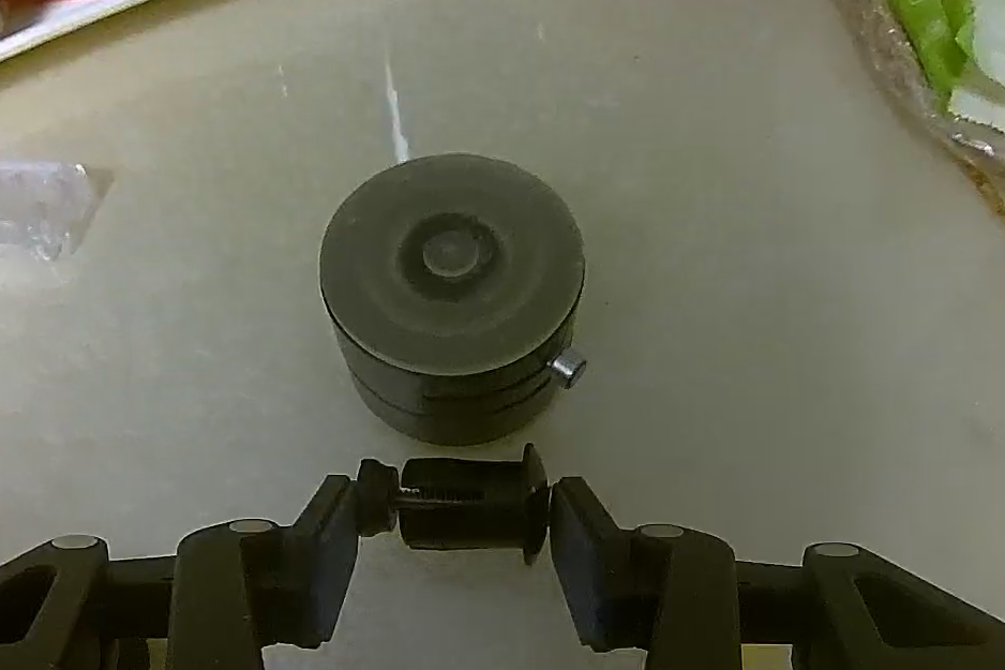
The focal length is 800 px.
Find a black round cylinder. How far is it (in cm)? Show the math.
Location: (453, 295)
Edges: (321, 300), (581, 300)
Size in the image = 581 - 321 = 260 px
Real size ≈ 5.5 cm
Depth = focal length * real size / size in the image = 800 * 5.5 / 260 = 16.9 cm
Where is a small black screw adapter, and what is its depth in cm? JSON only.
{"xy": [467, 509], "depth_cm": 13.6}
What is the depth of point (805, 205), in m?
0.232
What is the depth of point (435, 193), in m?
0.183
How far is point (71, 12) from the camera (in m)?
0.260
